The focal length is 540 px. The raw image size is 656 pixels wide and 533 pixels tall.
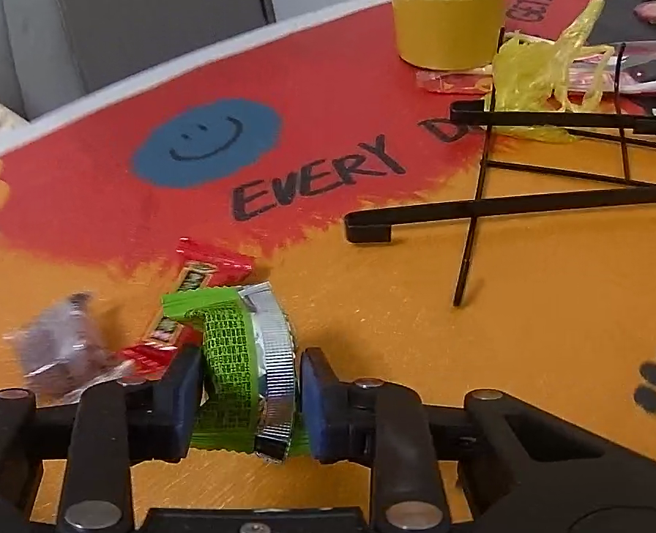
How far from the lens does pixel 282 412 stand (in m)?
0.13

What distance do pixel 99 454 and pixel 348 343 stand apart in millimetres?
147

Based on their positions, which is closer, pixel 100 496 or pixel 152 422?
pixel 100 496

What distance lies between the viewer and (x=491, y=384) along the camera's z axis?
0.19 m

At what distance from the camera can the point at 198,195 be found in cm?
28.5

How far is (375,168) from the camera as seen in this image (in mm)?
281

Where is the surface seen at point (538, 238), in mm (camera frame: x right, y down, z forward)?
(95, -11, 234)

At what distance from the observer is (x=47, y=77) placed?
0.72m

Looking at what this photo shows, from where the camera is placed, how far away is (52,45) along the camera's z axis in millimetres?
689

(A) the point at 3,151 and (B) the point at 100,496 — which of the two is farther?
(A) the point at 3,151

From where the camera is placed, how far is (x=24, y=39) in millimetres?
700

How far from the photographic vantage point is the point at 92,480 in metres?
0.06

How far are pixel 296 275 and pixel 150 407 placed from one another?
142 mm

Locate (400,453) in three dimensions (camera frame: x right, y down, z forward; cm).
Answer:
(1.1, 2.7, 7.7)

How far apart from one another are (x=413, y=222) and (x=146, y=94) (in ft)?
0.80

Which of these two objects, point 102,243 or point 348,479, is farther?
point 102,243

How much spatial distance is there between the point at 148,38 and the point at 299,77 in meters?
1.55

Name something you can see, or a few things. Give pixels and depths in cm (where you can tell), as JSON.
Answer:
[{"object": "black wire rack", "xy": [606, 176]}, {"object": "yellow tape roll", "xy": [449, 18], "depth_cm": 31.4}, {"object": "red snack bar", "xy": [200, 274]}, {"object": "purple-tinted wrapper", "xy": [64, 344], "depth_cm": 19.3}]
